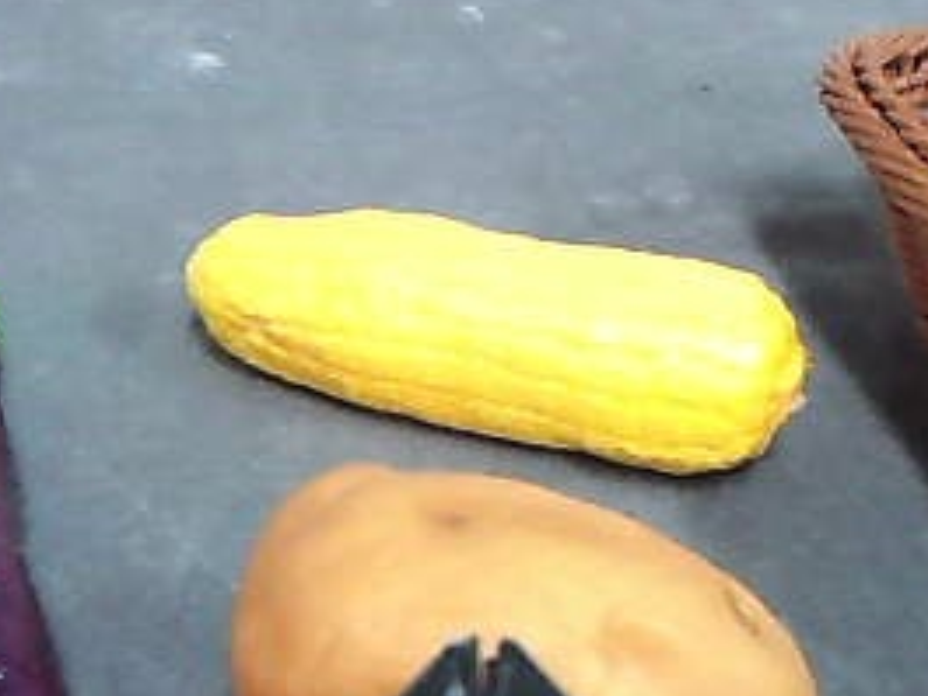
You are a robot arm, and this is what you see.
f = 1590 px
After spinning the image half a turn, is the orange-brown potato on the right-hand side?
no
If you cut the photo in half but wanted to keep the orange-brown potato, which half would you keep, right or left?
right
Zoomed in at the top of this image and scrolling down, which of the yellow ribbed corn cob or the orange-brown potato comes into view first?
the yellow ribbed corn cob
